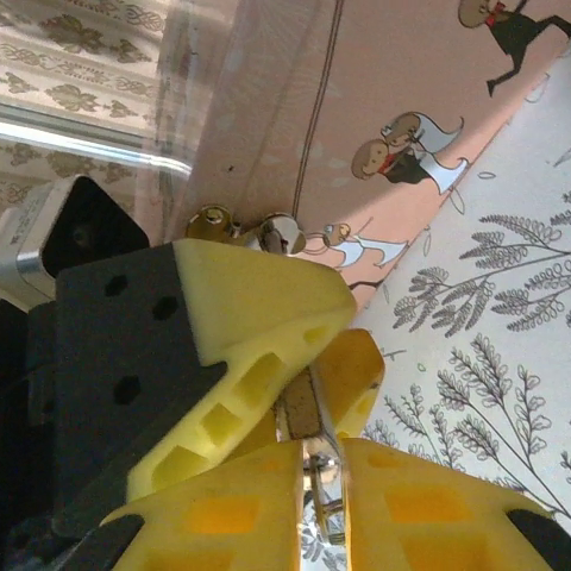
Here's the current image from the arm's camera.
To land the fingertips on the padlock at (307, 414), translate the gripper 3 millimeters left, 7 millimeters up and 7 millimeters forward.
